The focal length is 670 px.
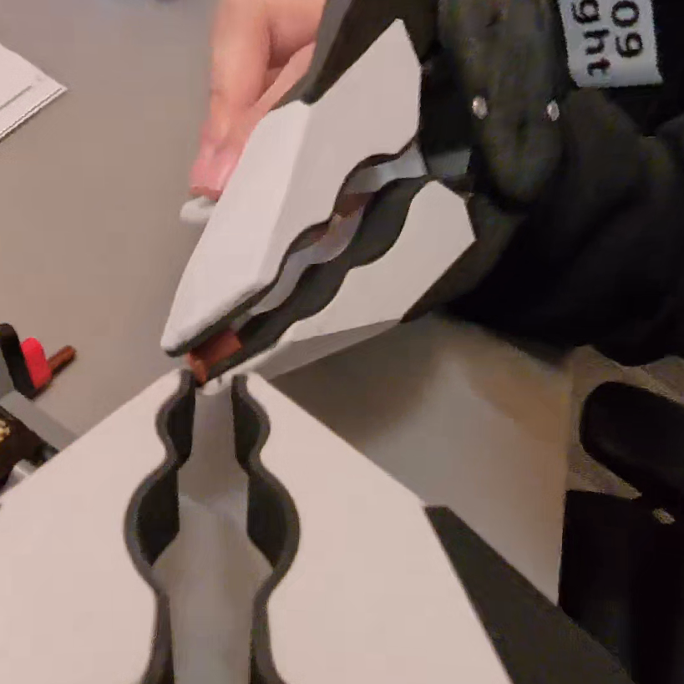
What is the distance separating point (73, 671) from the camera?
63mm

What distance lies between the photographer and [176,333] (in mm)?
151

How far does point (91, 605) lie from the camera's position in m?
0.072

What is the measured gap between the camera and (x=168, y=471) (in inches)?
3.86

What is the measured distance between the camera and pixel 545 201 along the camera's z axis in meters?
0.336

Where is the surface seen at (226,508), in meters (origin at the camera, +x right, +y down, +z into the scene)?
(-0.040, 0.055, 0.212)

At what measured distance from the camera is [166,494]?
98mm

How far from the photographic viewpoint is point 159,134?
0.311 m

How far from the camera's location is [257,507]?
103 mm

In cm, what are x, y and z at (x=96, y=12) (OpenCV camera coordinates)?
(-12.5, -15.8, 34.1)

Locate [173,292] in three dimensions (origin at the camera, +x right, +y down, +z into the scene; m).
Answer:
(-0.068, -0.018, 0.257)

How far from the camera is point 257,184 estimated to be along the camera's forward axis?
16.2 centimetres
